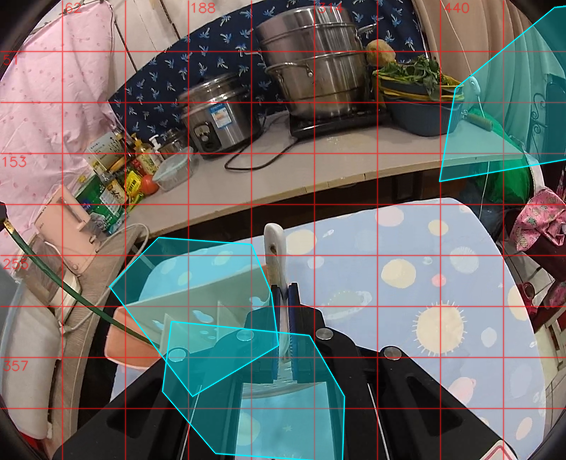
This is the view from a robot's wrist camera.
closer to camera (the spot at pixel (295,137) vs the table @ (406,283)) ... the table @ (406,283)
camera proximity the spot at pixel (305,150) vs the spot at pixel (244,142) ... the spot at pixel (305,150)
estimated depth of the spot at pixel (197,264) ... 40.6 cm
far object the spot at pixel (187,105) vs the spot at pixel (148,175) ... the spot at pixel (148,175)
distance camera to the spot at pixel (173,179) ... 61.9 cm
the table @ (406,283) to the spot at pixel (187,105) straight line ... 73.4 cm
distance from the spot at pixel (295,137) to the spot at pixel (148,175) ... 54.3 cm
